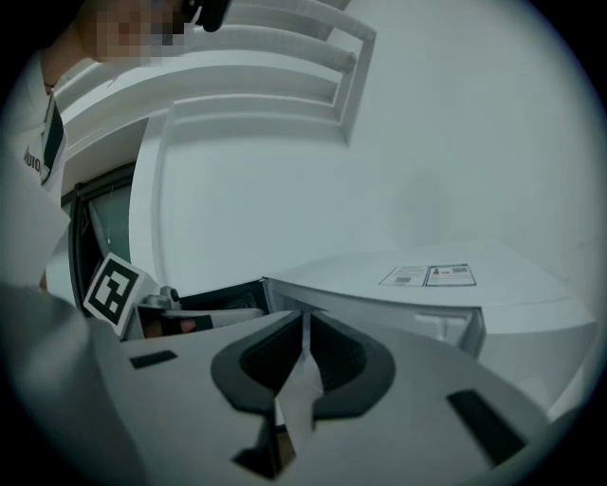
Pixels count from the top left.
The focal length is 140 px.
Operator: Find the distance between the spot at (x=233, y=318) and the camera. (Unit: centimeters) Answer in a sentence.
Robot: Seen from the camera, the spot at (x=233, y=318) lies at a depth of 15.7 cm.
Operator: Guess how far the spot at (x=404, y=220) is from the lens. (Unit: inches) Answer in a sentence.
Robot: The distance between the lens and the spot at (x=404, y=220) is 20.7 in.
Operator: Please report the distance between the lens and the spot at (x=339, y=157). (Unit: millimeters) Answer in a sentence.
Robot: In camera coordinates, the spot at (x=339, y=157) has a depth of 724 mm.
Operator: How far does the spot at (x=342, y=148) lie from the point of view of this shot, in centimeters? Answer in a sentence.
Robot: The distance between the lens and the spot at (x=342, y=148) is 74.6 cm.
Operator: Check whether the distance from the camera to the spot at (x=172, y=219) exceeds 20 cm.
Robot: yep
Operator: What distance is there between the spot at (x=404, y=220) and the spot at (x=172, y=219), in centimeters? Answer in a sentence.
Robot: The spot at (x=404, y=220) and the spot at (x=172, y=219) are 90.5 cm apart.
